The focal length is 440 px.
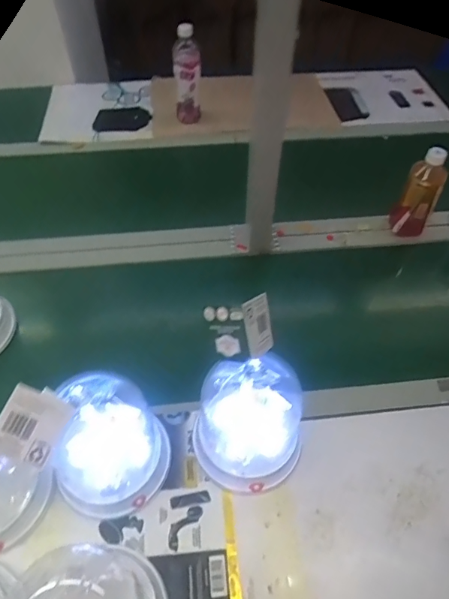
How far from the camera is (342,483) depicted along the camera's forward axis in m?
0.596

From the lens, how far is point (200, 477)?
0.609m

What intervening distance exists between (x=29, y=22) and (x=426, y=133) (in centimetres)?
109.6

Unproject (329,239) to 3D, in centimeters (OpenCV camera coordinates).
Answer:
(21.5, -12.3, 89.7)

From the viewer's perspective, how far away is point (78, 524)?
0.572m

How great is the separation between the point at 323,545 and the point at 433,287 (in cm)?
69.3

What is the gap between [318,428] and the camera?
25.06 inches

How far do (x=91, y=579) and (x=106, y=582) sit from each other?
1.7 cm

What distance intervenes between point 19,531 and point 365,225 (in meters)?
0.797

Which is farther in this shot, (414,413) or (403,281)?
(403,281)

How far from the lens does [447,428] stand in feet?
2.189

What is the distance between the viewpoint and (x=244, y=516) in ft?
1.894

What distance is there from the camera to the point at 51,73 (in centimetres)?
126.2

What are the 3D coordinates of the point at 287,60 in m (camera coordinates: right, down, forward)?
(0.082, -0.308, 0.567)

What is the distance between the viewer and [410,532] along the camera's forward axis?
1.874ft

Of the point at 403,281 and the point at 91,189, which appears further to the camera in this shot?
the point at 91,189

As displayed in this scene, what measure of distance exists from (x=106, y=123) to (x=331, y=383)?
3.183 feet

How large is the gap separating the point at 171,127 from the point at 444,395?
3.051 feet

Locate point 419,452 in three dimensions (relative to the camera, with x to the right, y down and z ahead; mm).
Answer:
(284, 222, 640)

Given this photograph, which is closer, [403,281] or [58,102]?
[403,281]

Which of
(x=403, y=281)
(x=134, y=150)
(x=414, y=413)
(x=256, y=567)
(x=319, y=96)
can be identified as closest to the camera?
(x=256, y=567)

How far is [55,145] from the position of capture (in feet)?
3.641

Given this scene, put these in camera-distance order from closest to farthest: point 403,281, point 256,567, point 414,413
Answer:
point 256,567 → point 414,413 → point 403,281
